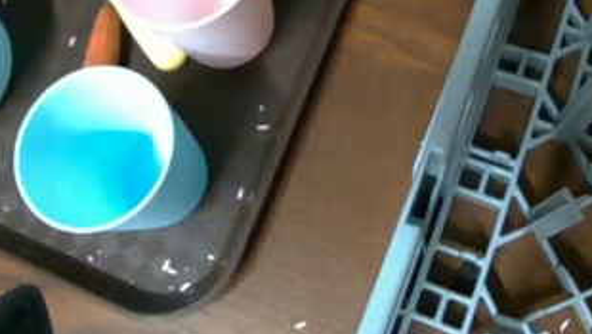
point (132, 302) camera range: 34.7 cm
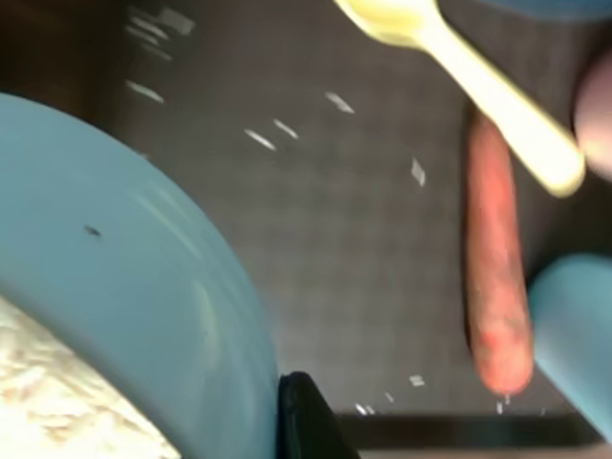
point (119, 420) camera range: 10.7 cm
